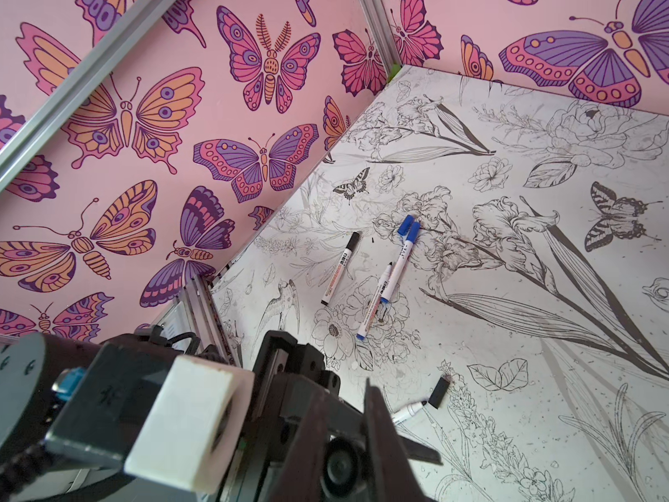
Which object, the loose black cap at column 438, row 391 or the loose blue cap at column 404, row 225, has more distance to the camera?
=> The loose blue cap
From the camera's point of view, is the black-capped pen at column 339, row 269 or the point at column 642, row 273 farther away?
=> The black-capped pen at column 339, row 269
Out of the point at column 141, row 161 and the blue-capped pen at column 400, row 261, which is closer in?
=> The blue-capped pen at column 400, row 261
Who's closer to the camera, the point at column 431, row 477 or the point at column 268, row 248?
=> The point at column 431, row 477
Give the depth of the point at column 45, row 336 relative to the camera.
=> ~14.7cm
